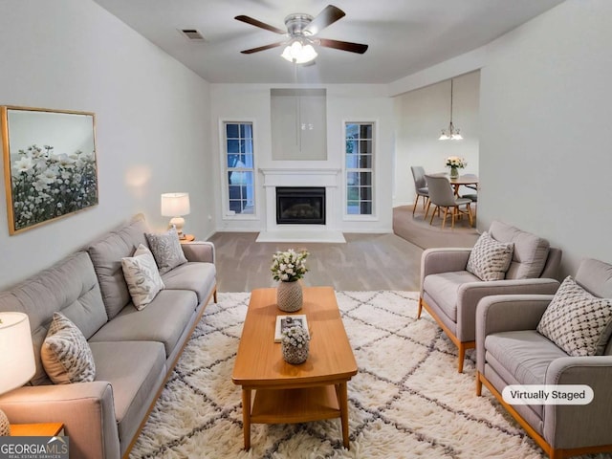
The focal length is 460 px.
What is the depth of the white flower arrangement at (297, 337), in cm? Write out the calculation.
Edge pixels: (281, 337), (310, 337)
Physical span: about 15.2 cm
Span in the image = 310 - 281 = 29 px
Depth = focal length * physical span / span in the image = 460 * 15.2 / 29 = 241.1 cm
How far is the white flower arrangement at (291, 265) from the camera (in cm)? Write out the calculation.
Edge pixels: (270, 267), (307, 267)
Physical span: about 25.7 cm
Span in the image = 307 - 270 = 37 px
Depth = focal length * physical span / span in the image = 460 * 25.7 / 37 = 319.5 cm
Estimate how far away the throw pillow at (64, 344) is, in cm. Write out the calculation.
Edge pixels: (60, 312), (60, 384)
Physical span: about 33.1 cm
Span in the image = 384 - 312 = 72 px
Depth = focal length * physical span / span in the image = 460 * 33.1 / 72 = 211.5 cm
